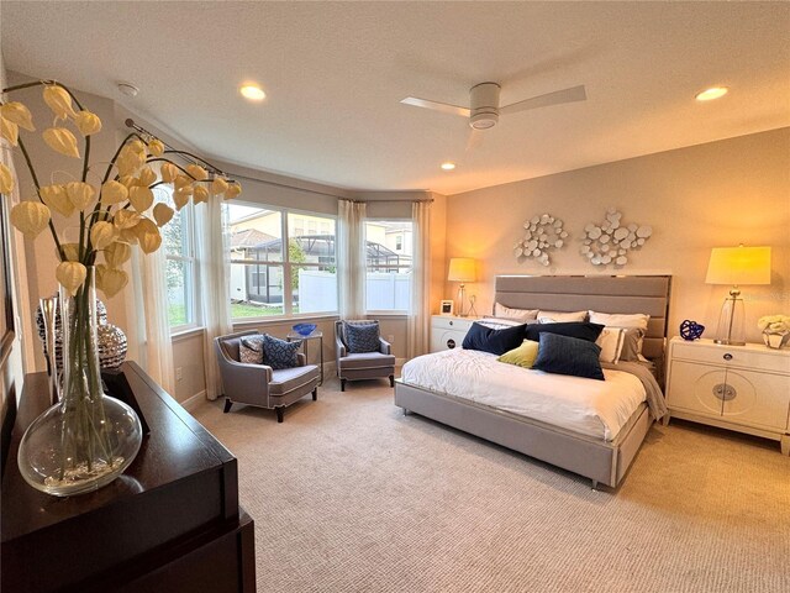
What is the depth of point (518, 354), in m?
3.05
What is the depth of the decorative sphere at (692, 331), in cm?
311.5
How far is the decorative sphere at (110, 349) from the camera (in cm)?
125.3
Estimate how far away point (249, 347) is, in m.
3.60
